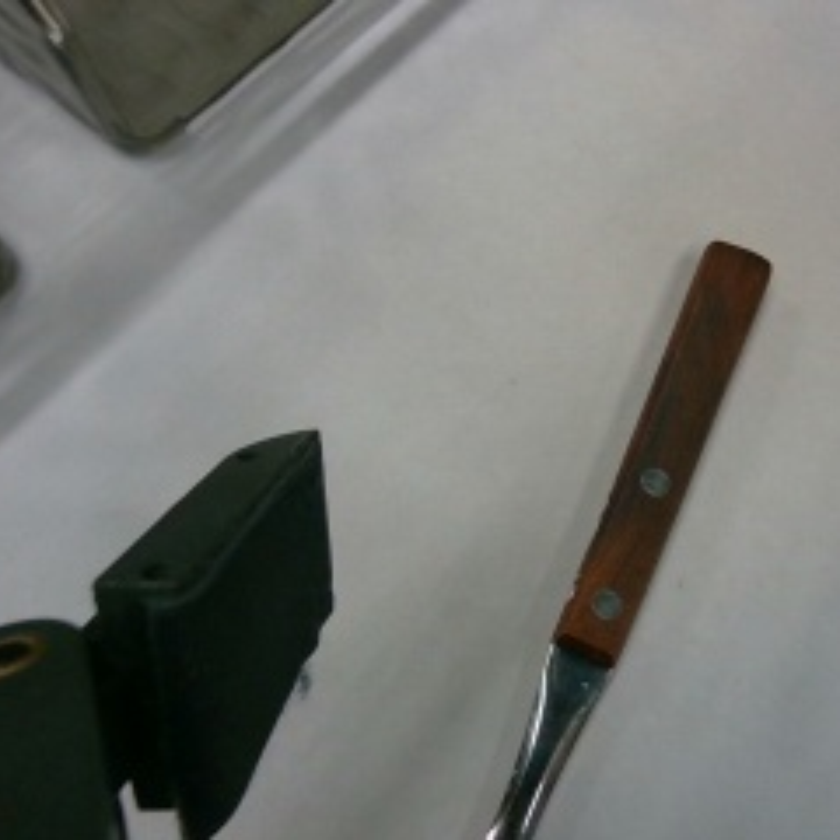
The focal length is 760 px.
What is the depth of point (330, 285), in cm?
17.3
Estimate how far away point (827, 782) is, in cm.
14.9
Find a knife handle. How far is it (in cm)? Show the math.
Location: (729, 285)
Edge pixels: (630, 439), (695, 465)
Size in pixels = √((695 - 630)² + (465 - 439)²) = 70 px
True size ≈ 1.5 cm
Distance = focal length · true size / size in pixels = 760 · 1.5 / 70 = 16.3 cm
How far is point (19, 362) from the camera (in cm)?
16.0
